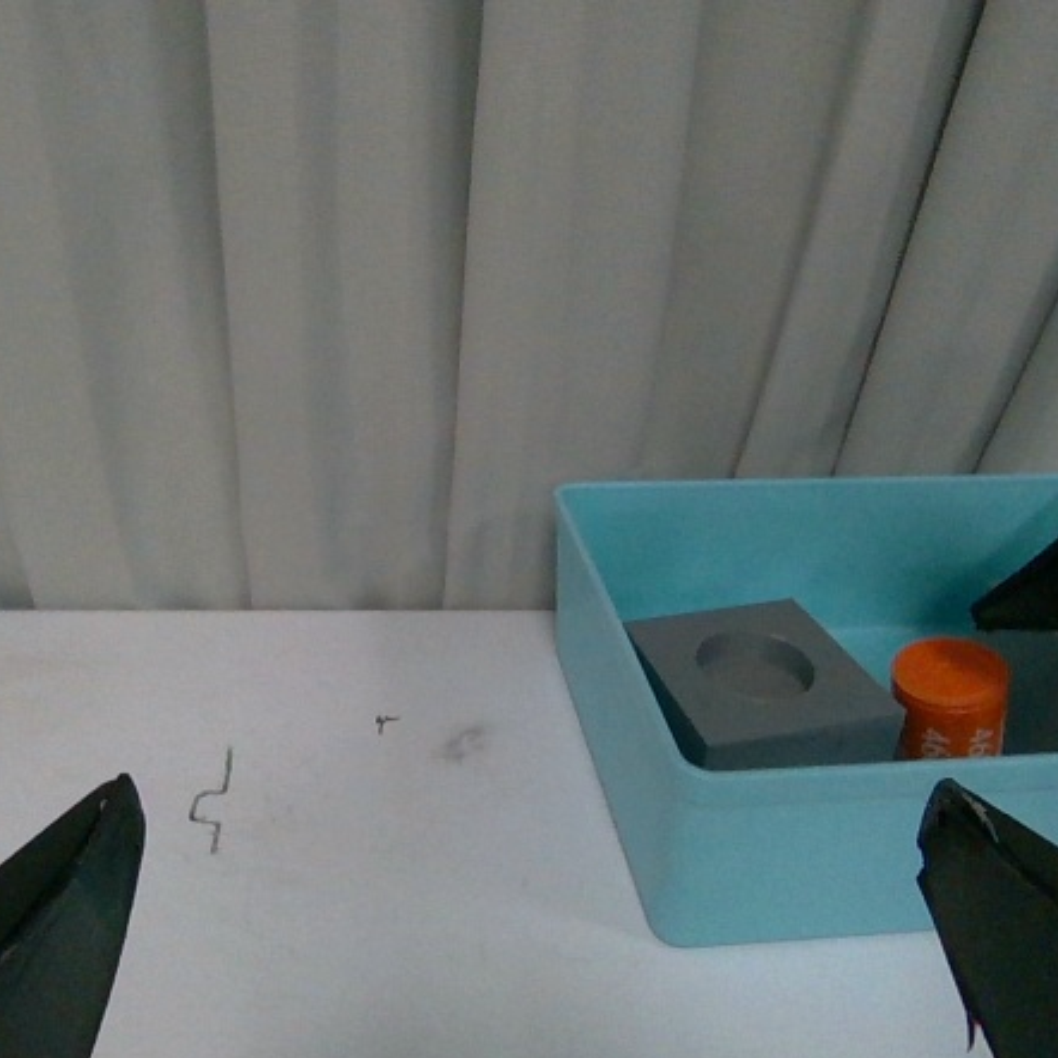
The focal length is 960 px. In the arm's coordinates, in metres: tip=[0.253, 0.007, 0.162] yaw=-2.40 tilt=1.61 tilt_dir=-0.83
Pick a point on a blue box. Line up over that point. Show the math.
Blue box: pixel (786, 874)
Spot straight below the gripper: below the image
Gap right in the image: about 0.136 m
Gap up in the image: about 0.191 m
Image right, in the arm's axes = (cos(yaw), sin(yaw)) = (cos(-2.40), sin(-2.40)) = (-0.737, -0.675)
Image up, in the arm's axes = (-sin(yaw), cos(yaw)) = (0.675, -0.737)
Move = gap right * image right + gap up * image up = 0.136 * (-0.737, -0.675) + 0.191 * (0.675, -0.737) = (0.029, -0.233) m
New position = tip + move = (0.253, 0.007) + (0.029, -0.233) = (0.282, -0.226) m
Distance to move = sqrt(0.029^2 + (-0.233)^2) = 0.235 m
Lined up to begin with (within 0.02 m)? 0.235 >= 0.02, so no
